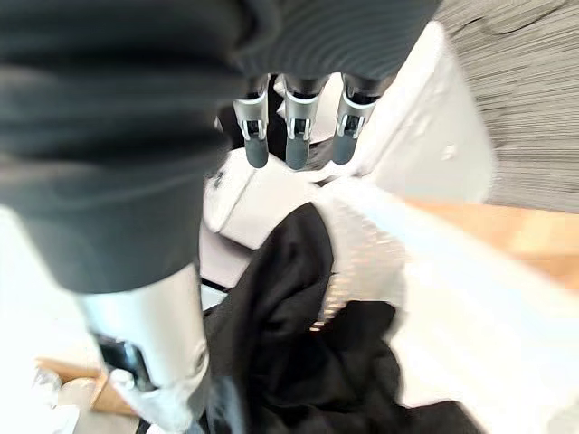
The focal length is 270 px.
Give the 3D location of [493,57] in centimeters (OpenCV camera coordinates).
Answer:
(56.6, -45.6, 72.0)

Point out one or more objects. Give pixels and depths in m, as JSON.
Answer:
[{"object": "black cloth", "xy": [298, 344], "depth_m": 0.138}]

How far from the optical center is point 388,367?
0.449 feet

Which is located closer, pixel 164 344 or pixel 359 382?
pixel 164 344

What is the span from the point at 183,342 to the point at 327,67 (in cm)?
8.0

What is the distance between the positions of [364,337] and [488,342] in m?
0.053

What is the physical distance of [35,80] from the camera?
0.037m

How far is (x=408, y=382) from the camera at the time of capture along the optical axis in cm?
13.4

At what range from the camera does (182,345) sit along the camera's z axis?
0.252 feet

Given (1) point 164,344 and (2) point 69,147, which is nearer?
(2) point 69,147

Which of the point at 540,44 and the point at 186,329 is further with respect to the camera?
the point at 540,44

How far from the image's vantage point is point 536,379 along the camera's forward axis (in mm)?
121

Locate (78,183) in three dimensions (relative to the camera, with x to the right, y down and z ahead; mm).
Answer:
(-33, -7, 45)

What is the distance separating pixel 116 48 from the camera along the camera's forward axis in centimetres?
3.9

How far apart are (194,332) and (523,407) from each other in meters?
0.152

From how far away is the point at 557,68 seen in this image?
57.6 centimetres

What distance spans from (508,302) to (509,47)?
2.963ft

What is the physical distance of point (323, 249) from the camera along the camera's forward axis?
0.565 ft
